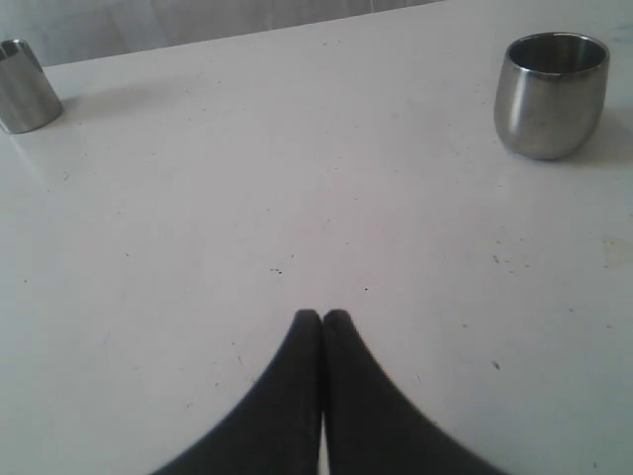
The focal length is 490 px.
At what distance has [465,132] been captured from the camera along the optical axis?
42.1cm

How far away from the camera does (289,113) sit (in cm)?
49.3

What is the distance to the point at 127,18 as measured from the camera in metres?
0.752

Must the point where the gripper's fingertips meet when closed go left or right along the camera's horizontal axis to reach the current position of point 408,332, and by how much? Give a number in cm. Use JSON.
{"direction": "right", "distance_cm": 5.0}

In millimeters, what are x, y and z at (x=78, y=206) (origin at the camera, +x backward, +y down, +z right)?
(-414, -8, -199)

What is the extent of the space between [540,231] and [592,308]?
0.214 ft

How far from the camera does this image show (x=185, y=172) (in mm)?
433

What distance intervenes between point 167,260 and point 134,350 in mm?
74

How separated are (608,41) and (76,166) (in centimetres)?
55.1

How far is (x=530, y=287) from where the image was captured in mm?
282

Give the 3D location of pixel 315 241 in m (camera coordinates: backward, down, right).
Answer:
(-0.337, 0.018, 0.000)

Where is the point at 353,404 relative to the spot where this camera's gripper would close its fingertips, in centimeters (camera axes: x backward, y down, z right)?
(4.3, -0.2, 0.4)

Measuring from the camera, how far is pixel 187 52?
2.201 feet

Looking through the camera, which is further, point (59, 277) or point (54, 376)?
point (59, 277)

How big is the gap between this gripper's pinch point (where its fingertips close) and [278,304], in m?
0.181

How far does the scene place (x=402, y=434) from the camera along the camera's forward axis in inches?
2.66

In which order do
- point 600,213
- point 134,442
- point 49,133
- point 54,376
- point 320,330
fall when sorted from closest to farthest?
point 320,330 < point 134,442 < point 54,376 < point 600,213 < point 49,133

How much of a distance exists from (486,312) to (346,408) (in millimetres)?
217

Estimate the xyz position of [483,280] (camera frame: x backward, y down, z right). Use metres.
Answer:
(-0.290, 0.038, 0.100)

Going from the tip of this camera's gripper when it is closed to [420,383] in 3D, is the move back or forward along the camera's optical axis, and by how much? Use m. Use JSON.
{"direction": "forward", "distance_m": 0.124}

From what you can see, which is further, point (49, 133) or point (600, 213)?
point (49, 133)

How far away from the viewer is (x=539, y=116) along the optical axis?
0.346 metres

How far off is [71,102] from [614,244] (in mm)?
580

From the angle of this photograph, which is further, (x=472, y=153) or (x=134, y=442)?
(x=472, y=153)

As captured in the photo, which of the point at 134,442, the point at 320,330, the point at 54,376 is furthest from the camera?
the point at 54,376

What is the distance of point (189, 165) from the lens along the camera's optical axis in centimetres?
44.1

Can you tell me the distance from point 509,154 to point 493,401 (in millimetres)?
217
